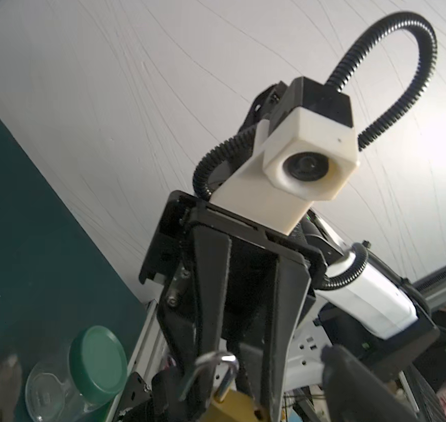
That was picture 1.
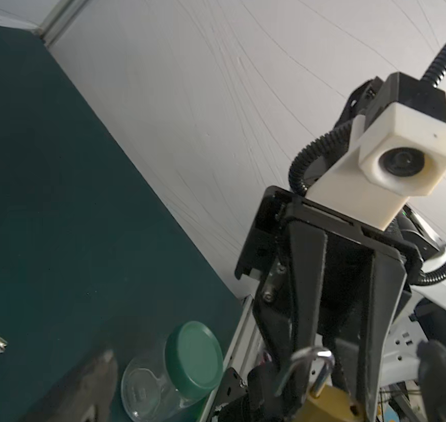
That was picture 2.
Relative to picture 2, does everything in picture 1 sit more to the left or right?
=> left
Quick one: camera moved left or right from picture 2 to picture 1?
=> right
